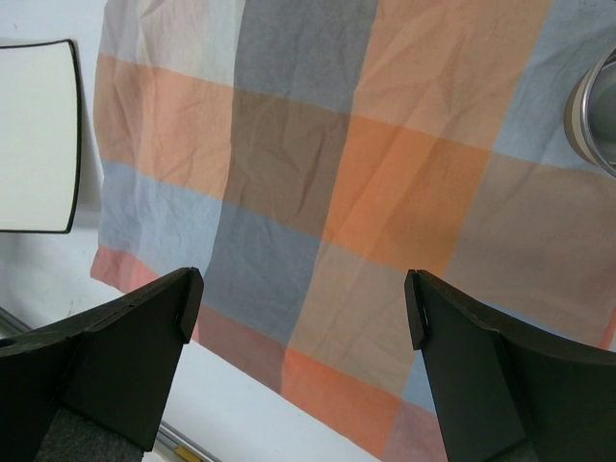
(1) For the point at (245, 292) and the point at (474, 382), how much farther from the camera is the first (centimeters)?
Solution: around 26.2 cm
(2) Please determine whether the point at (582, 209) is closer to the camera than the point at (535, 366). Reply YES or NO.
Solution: NO
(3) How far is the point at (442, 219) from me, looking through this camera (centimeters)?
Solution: around 26.7 cm
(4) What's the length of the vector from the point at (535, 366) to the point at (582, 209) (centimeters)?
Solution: around 21.2 cm
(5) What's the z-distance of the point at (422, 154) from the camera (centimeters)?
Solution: around 26.4 cm
